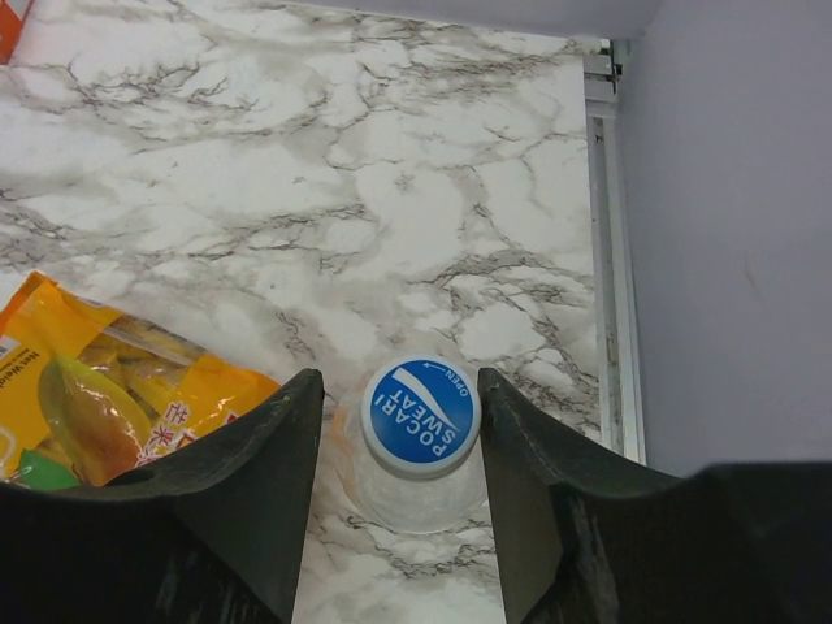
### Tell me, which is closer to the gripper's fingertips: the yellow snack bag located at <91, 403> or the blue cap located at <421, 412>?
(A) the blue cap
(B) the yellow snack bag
(A)

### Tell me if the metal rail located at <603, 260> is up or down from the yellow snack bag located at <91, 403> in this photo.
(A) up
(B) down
(A)

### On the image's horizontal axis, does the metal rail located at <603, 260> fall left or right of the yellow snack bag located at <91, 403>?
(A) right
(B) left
(A)

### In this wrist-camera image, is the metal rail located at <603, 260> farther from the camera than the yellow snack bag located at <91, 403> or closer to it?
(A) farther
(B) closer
(A)

